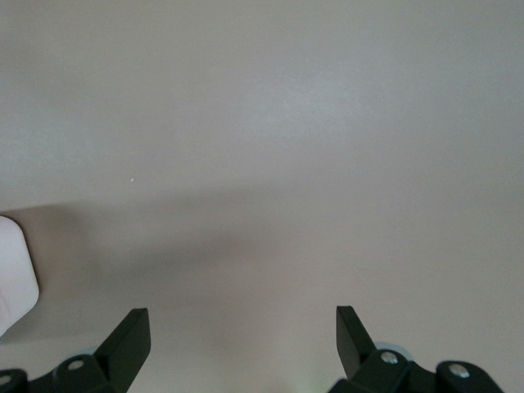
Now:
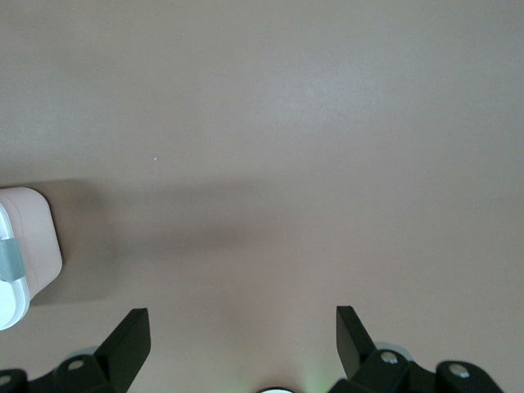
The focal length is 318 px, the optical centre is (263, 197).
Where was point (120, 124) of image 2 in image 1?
[95, 146]
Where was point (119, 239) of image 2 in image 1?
[98, 264]
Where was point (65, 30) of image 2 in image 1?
[34, 53]
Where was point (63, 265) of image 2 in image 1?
[40, 294]
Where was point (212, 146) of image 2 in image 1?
[190, 165]
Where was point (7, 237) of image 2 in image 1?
out of view
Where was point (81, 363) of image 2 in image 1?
on the gripper
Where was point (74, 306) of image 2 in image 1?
[54, 336]
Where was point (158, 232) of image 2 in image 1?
[138, 255]
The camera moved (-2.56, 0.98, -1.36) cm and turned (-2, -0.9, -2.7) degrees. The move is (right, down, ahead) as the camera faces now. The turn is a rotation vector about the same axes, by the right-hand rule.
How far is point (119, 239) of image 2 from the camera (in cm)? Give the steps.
Same point in image 1: (98, 264)
Lens distortion: small
Corrected for the turn = (98, 264) rotated by (2, 0.9, 2.7) degrees = (103, 244)
Disparity in x = 103 - 119 = -16 px
Pixels from centre = 103 - 263 = -160 px
Depth = (focal length * move right - pixels from centre * move ahead) / disparity = (318 * (-2.56) - (-160) * (-1.36)) / (-16) = (-814.08 - 217.6) / (-16) = -1031.68 / (-16) = 64.5 cm
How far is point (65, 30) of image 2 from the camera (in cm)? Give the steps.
Same point in image 1: (34, 53)
Lens distortion: small
Corrected for the turn = (34, 53) rotated by (2, 0.9, 2.7) degrees = (45, 30)
Disparity in x = 45 - 65 = -20 px
Pixels from centre = 45 - 263 = -218 px
Depth = (focal length * move right - pixels from centre * move ahead) / disparity = (318 * (-2.56) - (-218) * (-1.36)) / (-20) = (-814.08 - 296.48) / (-20) = -1110.56 / (-20) = 55.5 cm
